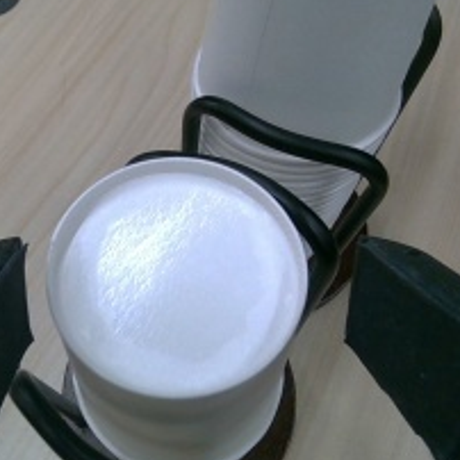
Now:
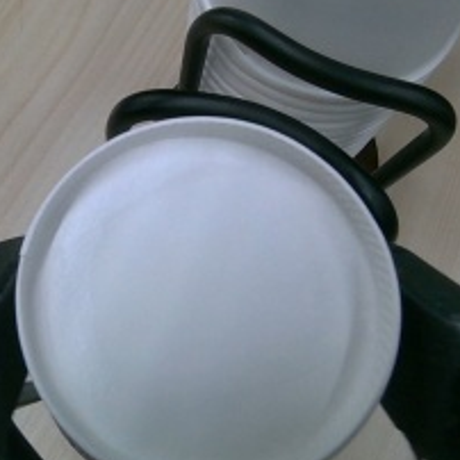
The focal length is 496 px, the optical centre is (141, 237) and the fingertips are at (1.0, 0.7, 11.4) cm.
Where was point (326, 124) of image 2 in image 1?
[297, 183]
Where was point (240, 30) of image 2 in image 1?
[219, 111]
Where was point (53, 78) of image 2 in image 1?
[86, 159]
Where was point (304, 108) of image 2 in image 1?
[276, 170]
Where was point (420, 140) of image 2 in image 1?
[366, 193]
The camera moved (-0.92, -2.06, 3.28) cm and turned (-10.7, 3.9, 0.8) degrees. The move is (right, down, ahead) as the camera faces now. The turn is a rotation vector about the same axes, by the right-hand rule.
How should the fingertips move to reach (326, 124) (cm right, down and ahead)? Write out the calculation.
Same point in image 1: (297, 183)
Lens distortion: small
Without the rotation = (297, 183) rotated by (10.7, -3.9, -0.8) degrees = (264, 86)
Shift in x = 264 - 326 = -62 px
Pixels from centre = 264 - 141 = 123 px
Depth = (focal length * move right - pixels from centre * move ahead) / shift = (496 * (-0.92) - 123 * 3.28) / (-62) = (-456.32 - 403.44) / (-62) = -859.76 / (-62) = 13.9 cm
Right of the camera = (x - centre x) * depth / focal length = (326 - 141) * 13.9 / 496 = 5.2 cm
Down from the camera = (y - centre y) * depth / focal length = (124 - 237) * 13.9 / 496 = -3.2 cm
Offset = (right, down, depth) - fingertips = (5.2, -3.2, 13.9) - (1.0, 0.7, 11.4) = (4.2, -3.9, 2.5) cm
Between the fingers? no
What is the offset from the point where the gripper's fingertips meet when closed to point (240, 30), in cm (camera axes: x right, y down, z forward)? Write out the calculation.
Same point in image 1: (219, 111)
Lens distortion: small
Without the rotation = (219, 111) rotated by (10.7, -3.9, -0.8) degrees = (186, 7)
Shift in x = 186 - 240 = -54 px
Pixels from centre = 186 - 141 = 45 px
Depth = (focal length * move right - pixels from centre * move ahead) / shift = (496 * (-0.92) - 45 * 3.28) / (-54) = (-456.32 - 147.6) / (-54) = -603.92 / (-54) = 11.2 cm
Right of the camera = (x - centre x) * depth / focal length = (240 - 141) * 11.2 / 496 = 2.2 cm
Down from the camera = (y - centre y) * depth / focal length = (30 - 237) * 11.2 / 496 = -4.7 cm
Offset = (right, down, depth) - fingertips = (2.2, -4.7, 11.2) - (1.0, 0.7, 11.4) = (1.2, -5.4, -0.2) cm
Between the fingers? no
